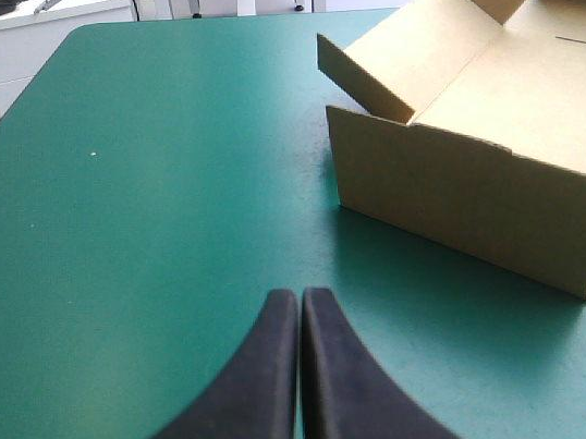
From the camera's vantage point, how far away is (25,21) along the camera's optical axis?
170.2 cm

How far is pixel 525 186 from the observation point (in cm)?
30.1

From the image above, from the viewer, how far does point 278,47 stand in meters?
0.618

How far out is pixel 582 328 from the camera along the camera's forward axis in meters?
0.323

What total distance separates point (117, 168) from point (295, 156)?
14.8 cm

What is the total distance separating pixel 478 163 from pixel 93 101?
384 millimetres

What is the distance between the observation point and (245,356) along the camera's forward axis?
0.290 feet

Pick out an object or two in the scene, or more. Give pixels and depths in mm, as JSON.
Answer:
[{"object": "raised short wall", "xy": [467, 197], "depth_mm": 329}]

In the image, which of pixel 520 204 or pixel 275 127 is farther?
pixel 275 127

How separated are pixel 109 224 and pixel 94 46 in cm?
32.6

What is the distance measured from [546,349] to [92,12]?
71.47 inches

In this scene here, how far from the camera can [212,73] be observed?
22.46 inches

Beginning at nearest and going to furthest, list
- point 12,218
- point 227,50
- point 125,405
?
point 125,405, point 12,218, point 227,50

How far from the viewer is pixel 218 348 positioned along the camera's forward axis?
1.033ft

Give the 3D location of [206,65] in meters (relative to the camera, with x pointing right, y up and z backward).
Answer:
(-0.095, 0.170, -0.586)

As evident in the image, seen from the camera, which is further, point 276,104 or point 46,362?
point 276,104

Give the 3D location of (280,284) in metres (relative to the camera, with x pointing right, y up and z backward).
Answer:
(-0.008, -0.042, -0.349)

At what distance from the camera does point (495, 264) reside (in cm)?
35.9
